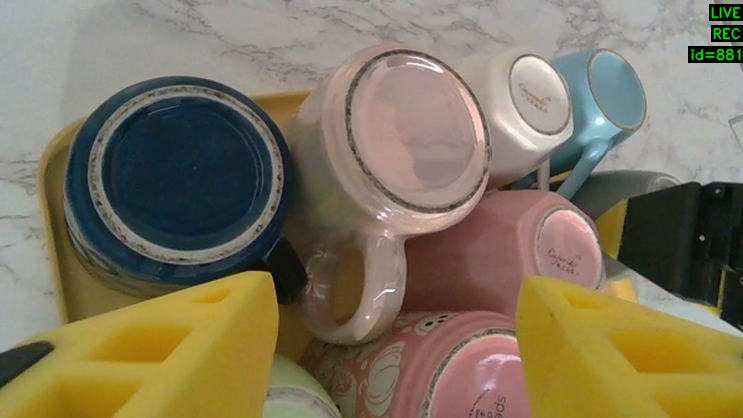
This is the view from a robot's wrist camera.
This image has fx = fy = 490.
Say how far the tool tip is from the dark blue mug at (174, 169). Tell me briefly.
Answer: roughly 5 in
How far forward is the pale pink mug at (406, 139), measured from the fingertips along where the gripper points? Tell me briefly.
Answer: Roughly 4 in ahead of the tips.
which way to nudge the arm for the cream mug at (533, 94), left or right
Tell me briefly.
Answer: For the cream mug at (533, 94), it's right.
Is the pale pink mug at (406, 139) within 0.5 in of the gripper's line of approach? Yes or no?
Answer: No
